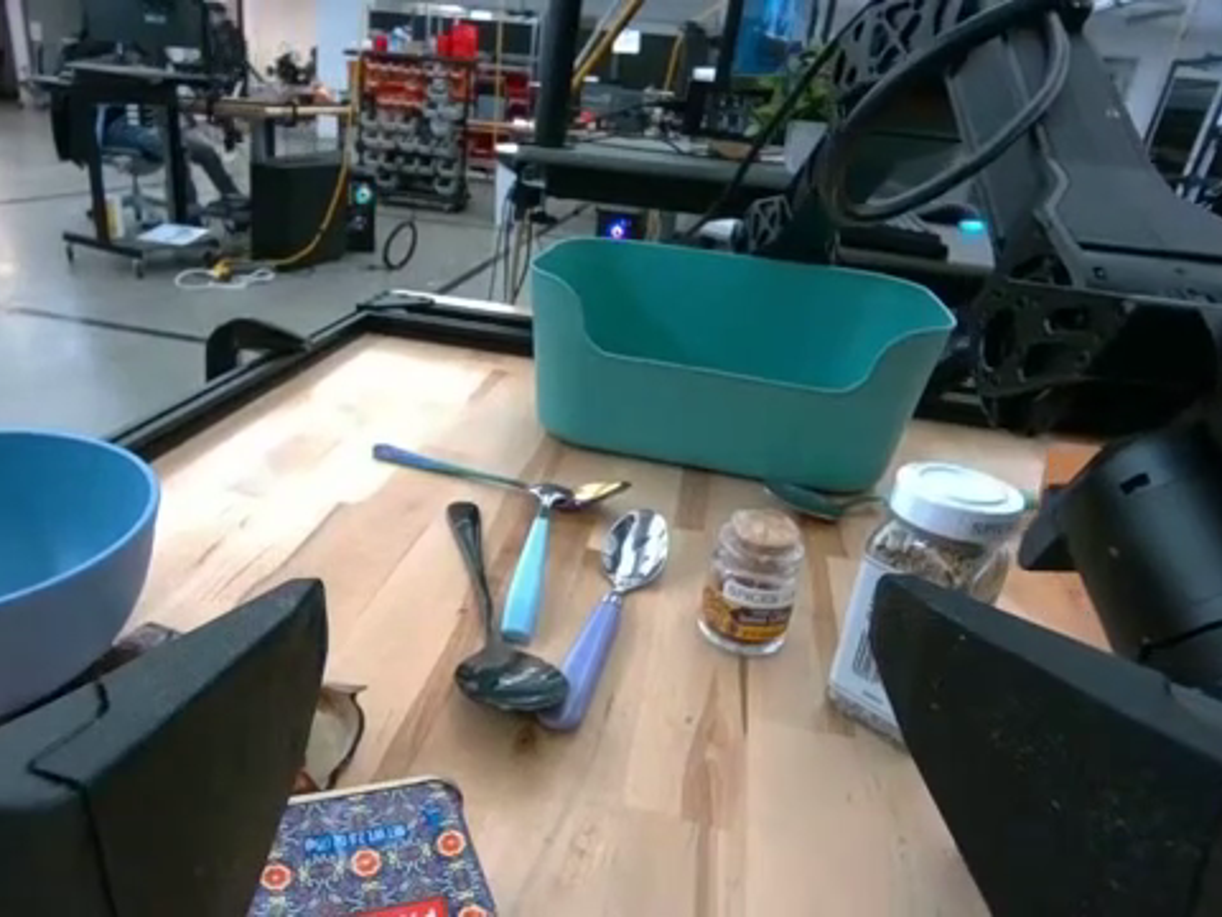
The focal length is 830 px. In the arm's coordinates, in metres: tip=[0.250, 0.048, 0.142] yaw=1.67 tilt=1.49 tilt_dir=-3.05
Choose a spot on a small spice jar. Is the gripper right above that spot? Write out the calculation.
Small spice jar: pixel (749, 597)
Where the gripper would land: below the image
Offset right in the image: about 0.096 m
Offset up in the image: about 0.211 m
Image right, in the arm's axes = (cos(yaw), sin(yaw)) = (cos(1.67), sin(1.67)) = (-0.099, 0.995)
Image up, in the arm's axes = (-sin(yaw), cos(yaw)) = (-0.995, -0.099)
Move = offset right * image right + offset up * image up = 0.096 * (-0.099, 0.995) + 0.211 * (-0.995, -0.099) = (-0.219, 0.075) m
Goal = tip + move = (0.250, 0.048) + (-0.219, 0.075) = (0.031, 0.123) m
Distance to move = sqrt((-0.219)^2 + 0.075^2) = 0.231 m
Lined up (within 0.02 m)? 0.231 >= 0.02, so no
